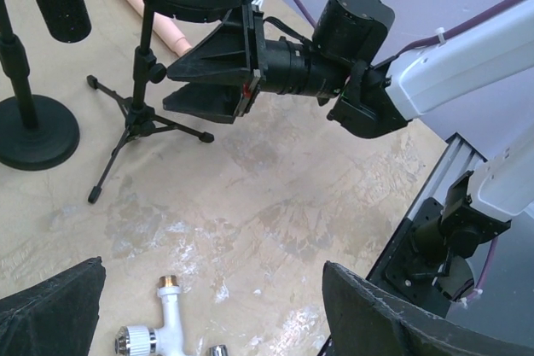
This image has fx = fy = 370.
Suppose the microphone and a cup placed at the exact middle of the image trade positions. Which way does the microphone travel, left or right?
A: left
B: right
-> B
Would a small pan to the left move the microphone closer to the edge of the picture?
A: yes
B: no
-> B
